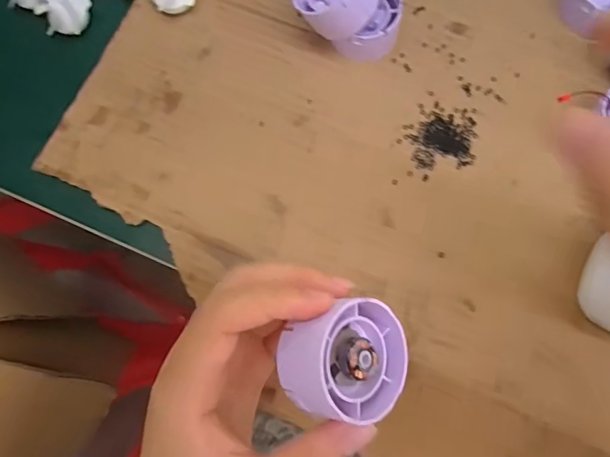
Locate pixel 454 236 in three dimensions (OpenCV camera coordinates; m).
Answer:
(0.092, 0.005, 0.280)

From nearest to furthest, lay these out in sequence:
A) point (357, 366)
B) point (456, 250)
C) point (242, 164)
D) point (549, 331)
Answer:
point (357, 366)
point (549, 331)
point (456, 250)
point (242, 164)

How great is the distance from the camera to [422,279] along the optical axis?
0.911ft

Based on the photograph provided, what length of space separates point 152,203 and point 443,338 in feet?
0.643

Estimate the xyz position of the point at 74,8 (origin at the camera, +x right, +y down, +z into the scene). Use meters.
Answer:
(-0.151, -0.145, 0.325)

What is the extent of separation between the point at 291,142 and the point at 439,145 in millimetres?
94

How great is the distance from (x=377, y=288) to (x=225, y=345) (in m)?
0.125

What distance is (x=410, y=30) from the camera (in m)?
0.315

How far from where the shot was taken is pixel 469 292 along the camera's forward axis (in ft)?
0.883

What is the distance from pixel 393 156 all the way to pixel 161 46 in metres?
0.174

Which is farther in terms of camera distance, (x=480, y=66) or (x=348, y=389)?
(x=480, y=66)

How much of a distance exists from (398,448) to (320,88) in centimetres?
22.9

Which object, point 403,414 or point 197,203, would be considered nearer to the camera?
point 403,414

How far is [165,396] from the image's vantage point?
18.5cm

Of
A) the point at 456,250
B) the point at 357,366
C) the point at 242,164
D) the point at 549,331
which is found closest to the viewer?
the point at 357,366

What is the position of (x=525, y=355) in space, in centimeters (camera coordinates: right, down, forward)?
(12.4, 7.1, 25.5)

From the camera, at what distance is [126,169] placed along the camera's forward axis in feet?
1.011

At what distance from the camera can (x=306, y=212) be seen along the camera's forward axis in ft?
0.963

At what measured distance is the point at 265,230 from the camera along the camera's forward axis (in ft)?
0.961

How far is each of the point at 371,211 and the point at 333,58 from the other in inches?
4.25

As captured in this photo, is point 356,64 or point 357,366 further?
point 356,64

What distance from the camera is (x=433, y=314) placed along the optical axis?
0.270 m

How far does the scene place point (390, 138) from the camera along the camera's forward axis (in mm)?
301
